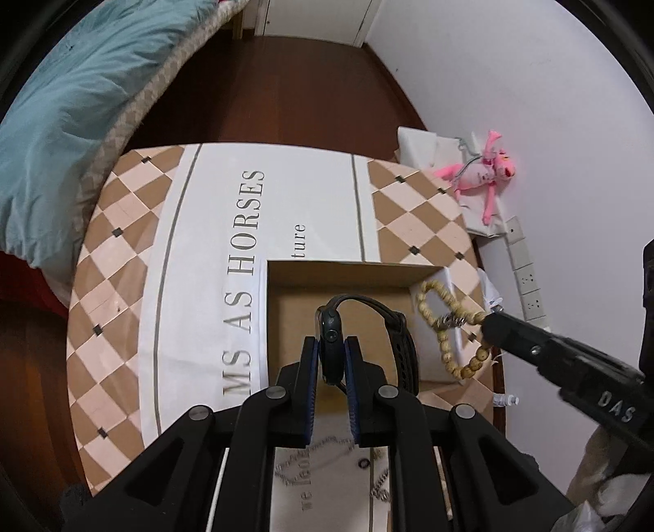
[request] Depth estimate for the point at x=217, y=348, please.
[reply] About 221 mm
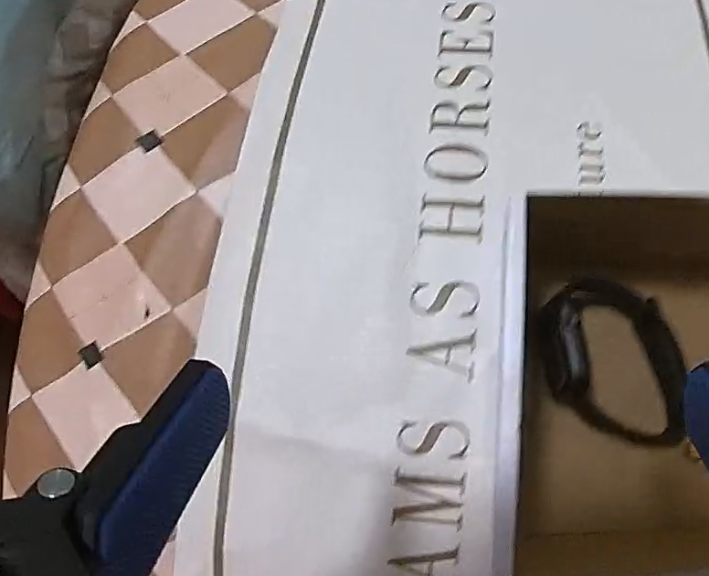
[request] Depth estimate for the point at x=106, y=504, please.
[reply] About 75 mm
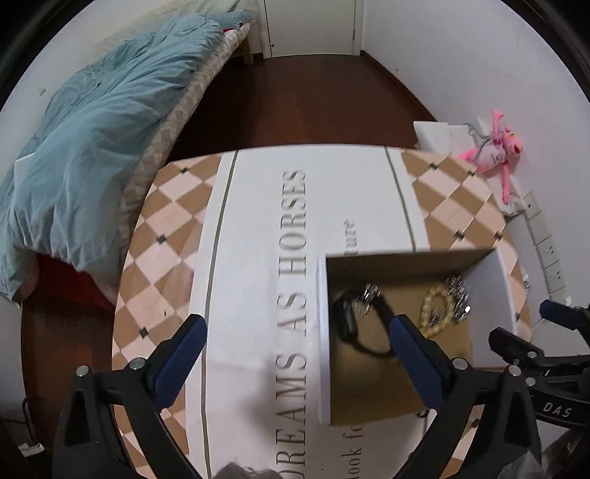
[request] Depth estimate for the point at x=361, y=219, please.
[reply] About 251 mm
